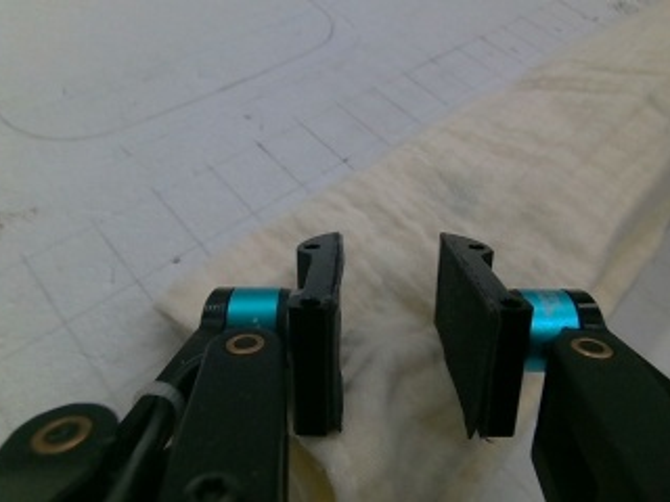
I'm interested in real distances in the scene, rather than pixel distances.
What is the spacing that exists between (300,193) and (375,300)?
0.06 m

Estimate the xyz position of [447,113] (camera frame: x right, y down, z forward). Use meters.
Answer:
(0.046, -0.057, 0.186)

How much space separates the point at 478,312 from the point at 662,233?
0.13 metres

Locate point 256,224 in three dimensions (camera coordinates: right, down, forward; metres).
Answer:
(-0.024, -0.008, 0.143)

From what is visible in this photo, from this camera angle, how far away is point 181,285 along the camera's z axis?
4.52 inches

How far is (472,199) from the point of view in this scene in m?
0.13

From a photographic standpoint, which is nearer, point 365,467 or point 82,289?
point 365,467

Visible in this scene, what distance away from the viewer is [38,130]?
154 millimetres

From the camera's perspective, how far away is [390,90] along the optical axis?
7.54 inches

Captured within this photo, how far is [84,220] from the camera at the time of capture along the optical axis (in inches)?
5.36

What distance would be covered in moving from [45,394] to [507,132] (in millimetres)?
158

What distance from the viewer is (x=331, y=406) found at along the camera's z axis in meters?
0.07

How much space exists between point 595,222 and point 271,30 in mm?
159

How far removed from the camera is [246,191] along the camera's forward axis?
15.0cm

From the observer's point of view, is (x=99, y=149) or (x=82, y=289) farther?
(x=99, y=149)

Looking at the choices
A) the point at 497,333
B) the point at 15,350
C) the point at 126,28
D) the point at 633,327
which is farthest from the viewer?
the point at 126,28

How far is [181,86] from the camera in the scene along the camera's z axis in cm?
17.6
